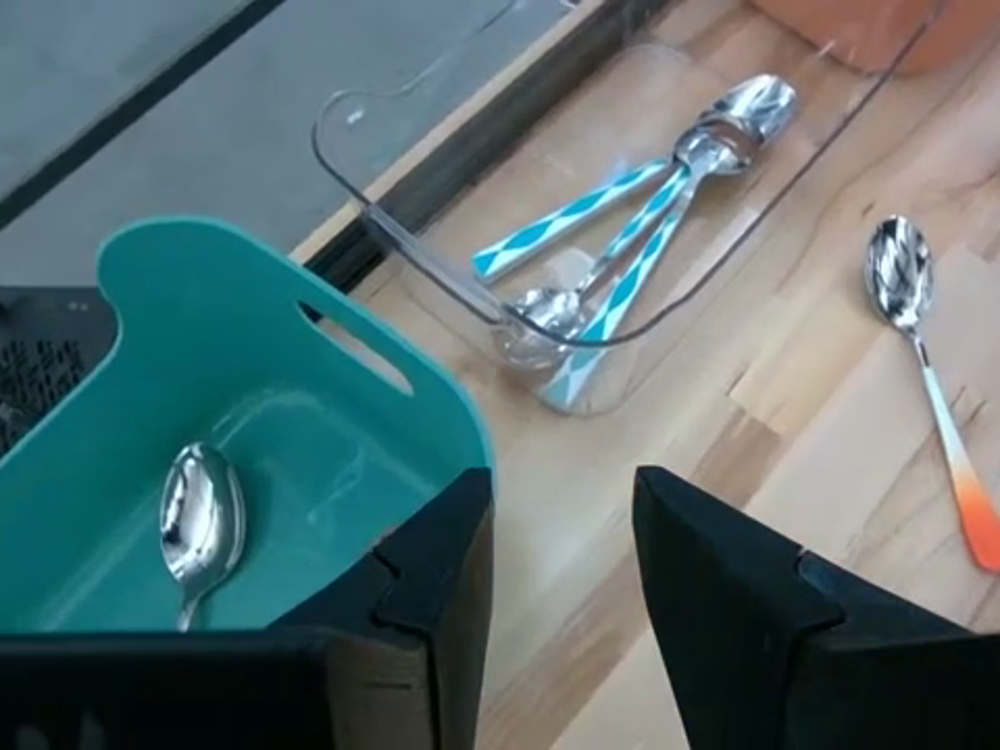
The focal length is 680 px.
In terms of the image's left and right, which way does the spoon at (901,284) go to reach the teal bin at (230,373)? -> Left.
In the direction the gripper is pointing, would moving 10 cm leave the fingertips short of the spoon at (901,284)? -> Yes.
